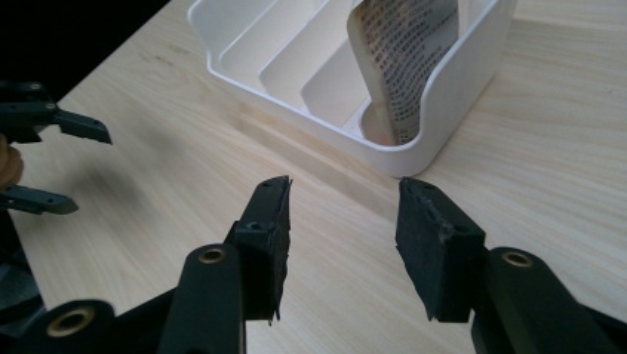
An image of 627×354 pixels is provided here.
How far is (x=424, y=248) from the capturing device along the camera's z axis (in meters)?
0.081

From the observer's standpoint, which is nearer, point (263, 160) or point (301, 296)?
point (301, 296)

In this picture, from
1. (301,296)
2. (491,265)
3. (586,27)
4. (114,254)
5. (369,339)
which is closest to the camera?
(491,265)

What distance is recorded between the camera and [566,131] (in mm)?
211

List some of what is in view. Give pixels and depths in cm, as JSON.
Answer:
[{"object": "bin wall", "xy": [451, 95], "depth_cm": 18.3}, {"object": "packet", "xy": [406, 59], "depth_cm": 16.2}]

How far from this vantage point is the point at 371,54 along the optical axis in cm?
14.2

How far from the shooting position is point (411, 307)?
190 millimetres

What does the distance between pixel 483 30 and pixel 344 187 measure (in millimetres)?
133

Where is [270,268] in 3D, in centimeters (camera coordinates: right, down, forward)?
(-1.0, 2.1, 7.2)

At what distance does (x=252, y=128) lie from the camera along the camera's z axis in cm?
31.3

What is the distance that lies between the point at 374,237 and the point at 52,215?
35.8 cm

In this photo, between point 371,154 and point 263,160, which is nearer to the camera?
point 371,154

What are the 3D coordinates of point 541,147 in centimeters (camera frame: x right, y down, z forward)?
(15.0, -1.9, 21.1)

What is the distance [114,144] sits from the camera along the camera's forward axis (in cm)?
38.1

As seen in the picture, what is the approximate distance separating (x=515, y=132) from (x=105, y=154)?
415 millimetres

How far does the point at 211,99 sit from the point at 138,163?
10.5cm

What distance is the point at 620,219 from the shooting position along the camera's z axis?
177 millimetres

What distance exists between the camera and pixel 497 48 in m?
0.213
